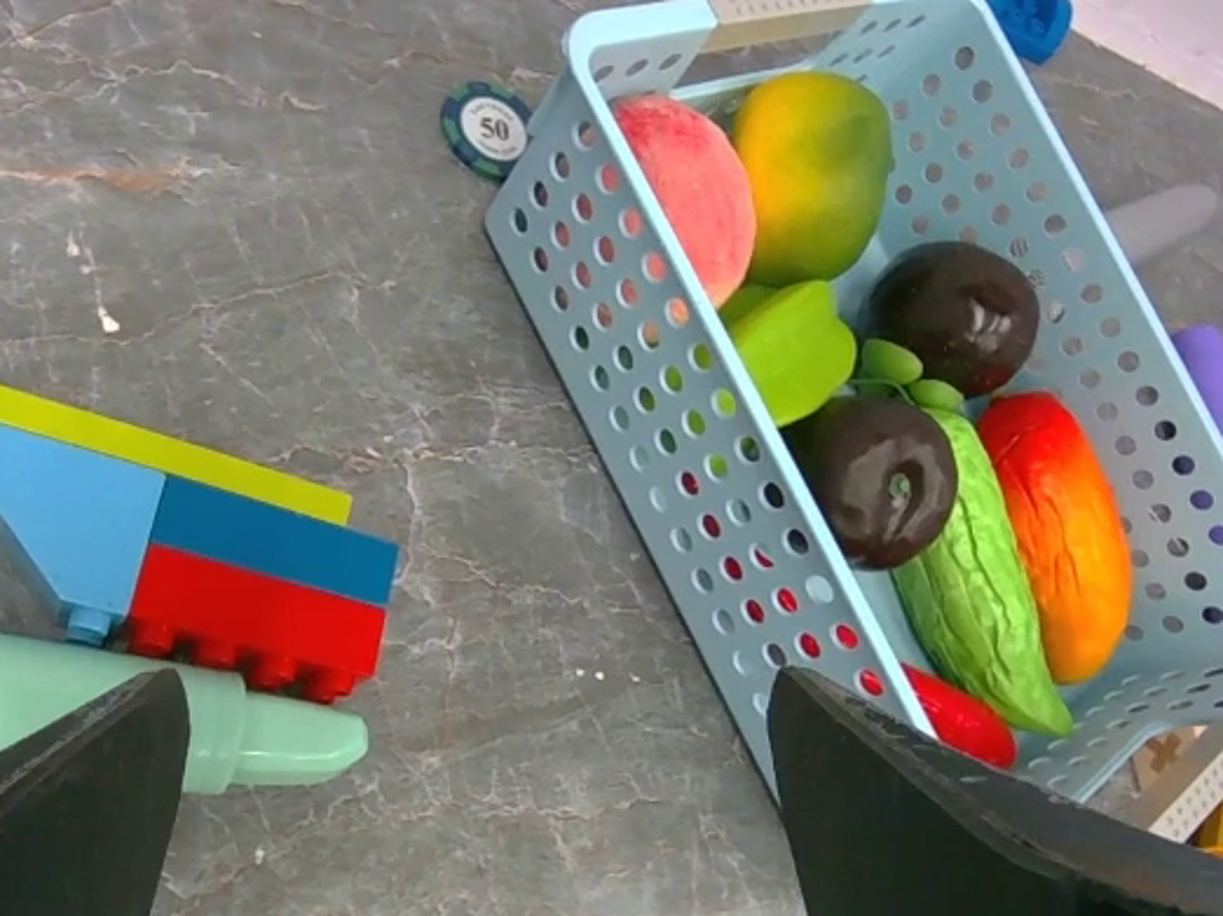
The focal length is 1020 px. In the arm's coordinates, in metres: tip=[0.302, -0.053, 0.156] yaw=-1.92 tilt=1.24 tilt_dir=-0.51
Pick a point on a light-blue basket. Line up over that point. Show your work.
Light-blue basket: at (1221, 657)
Going straight down, the gripper lands at: (276, 783)
Error right in the image ≈ 0.356 m
Error up in the image ≈ 0.057 m
Image right, in the arm's axes = (cos(yaw), sin(yaw)) = (cos(-1.92), sin(-1.92)) = (-0.342, -0.940)
Image up, in the arm's axes = (-sin(yaw), cos(yaw)) = (0.940, -0.342)
Move = error right * image right + error up * image up = 0.356 * (-0.342, -0.940) + 0.057 * (0.940, -0.342) = (-0.068, -0.354) m
New position = tip + move = (0.302, -0.053) + (-0.068, -0.354) = (0.234, -0.407) m
Distance to move = sqrt((-0.068)^2 + (-0.354)^2) = 0.360 m
Already lined up (within 0.02 m)? 0.360 >= 0.02, so no
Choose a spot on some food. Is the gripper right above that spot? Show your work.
Food: at (1055, 486)
Going straight down, the gripper lands at: (276, 783)
Error right in the image ≈ 0.280 m
Error up in the image ≈ 0.117 m
Image right, in the arm's axes = (cos(yaw), sin(yaw)) = (cos(-1.92), sin(-1.92)) = (-0.342, -0.940)
Image up, in the arm's axes = (-sin(yaw), cos(yaw)) = (0.940, -0.342)
Move = error right * image right + error up * image up = 0.280 * (-0.342, -0.940) + 0.117 * (0.940, -0.342) = (0.014, -0.303) m
New position = tip + move = (0.302, -0.053) + (0.014, -0.303) = (0.316, -0.356) m
Distance to move = sqrt(0.014^2 + (-0.303)^2) = 0.303 m
Lined up (within 0.02 m)? 0.303 >= 0.02, so no
